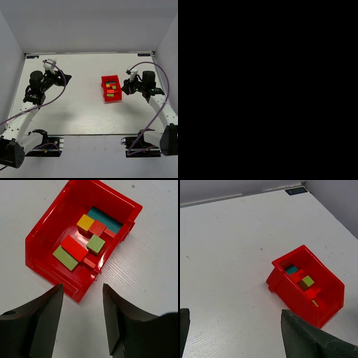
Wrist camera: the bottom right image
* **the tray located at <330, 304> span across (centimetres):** 13.2
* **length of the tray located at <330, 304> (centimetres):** 19.0
